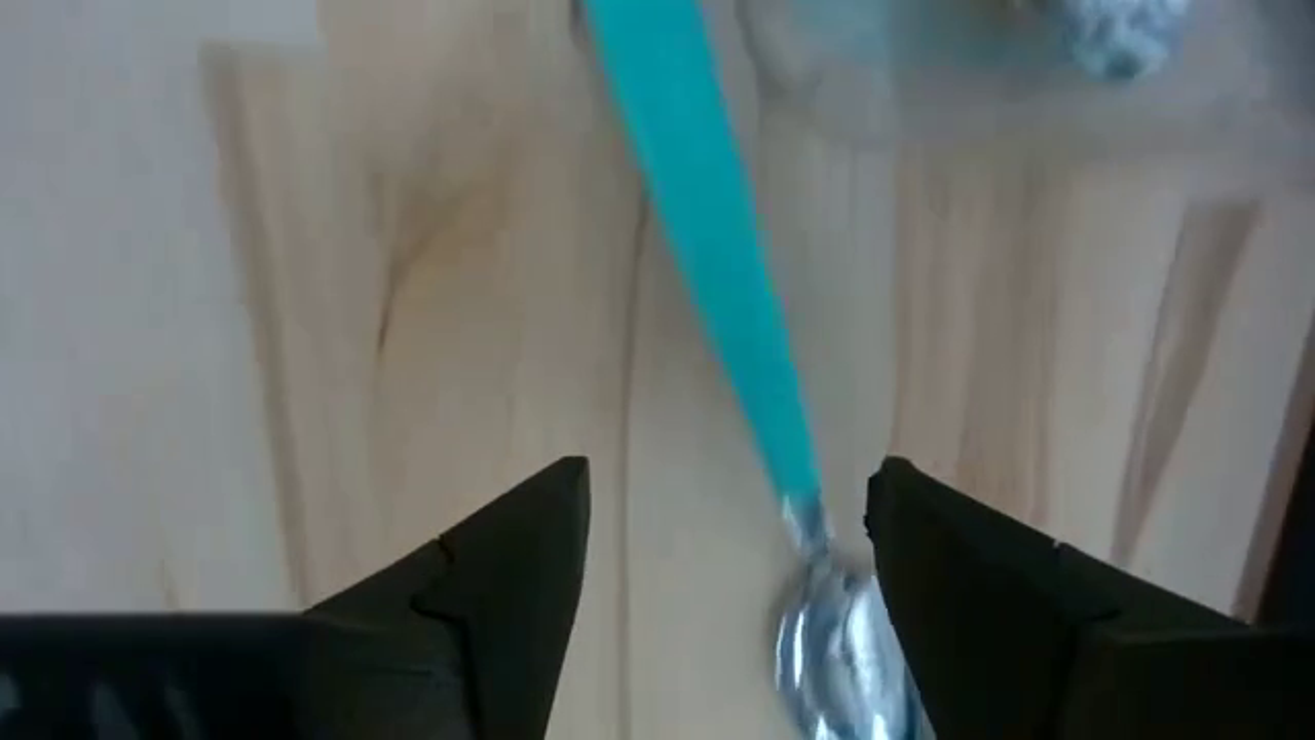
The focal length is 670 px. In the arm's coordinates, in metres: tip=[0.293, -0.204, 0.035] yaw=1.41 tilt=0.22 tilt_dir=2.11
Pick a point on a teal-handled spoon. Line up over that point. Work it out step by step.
Teal-handled spoon: at (720, 309)
Spot straight below the gripper: (681, 420)
Error right in the picture ≈ 0.007 m
Error up in the picture ≈ 0.024 m
Picture right, in the arm's axes = (cos(yaw), sin(yaw)) = (cos(1.41), sin(1.41)) = (0.160, 0.987)
Picture up, in the arm's axes = (-sin(yaw), cos(yaw)) = (-0.987, 0.160)
Move = error right · picture right + error up · picture up = 0.007 · (0.160, 0.987) + 0.024 · (-0.987, 0.160) = (-0.023, 0.011) m
New position = tip + move = (0.293, -0.204) + (-0.023, 0.011) = (0.270, -0.193) m
Length of the move = √((-0.023)² + 0.011²) = 0.025 m
Already lined up (within 0.02 m)? 0.025 ≥ 0.02, so no
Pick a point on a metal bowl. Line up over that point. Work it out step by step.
Metal bowl: at (833, 638)
Spot straight below the gripper: (681, 420)
Error right in the picture ≈ 0.032 m
Error up in the picture ≈ -0.050 m
Picture right, in the arm's axes = (cos(yaw), sin(yaw)) = (cos(1.41), sin(1.41)) = (0.160, 0.987)
Picture up, in the arm's axes = (-sin(yaw), cos(yaw)) = (-0.987, 0.160)
Move = error right · picture right + error up · picture up = 0.032 · (0.160, 0.987) + (-0.050) · (-0.987, 0.160) = (0.054, 0.024) m
New position = tip + move = (0.293, -0.204) + (0.054, 0.024) = (0.347, -0.180) m
Length of the move = √(0.054² + 0.024²) = 0.059 m
Already lined up (within 0.02 m)? 0.059 ≥ 0.02, so no
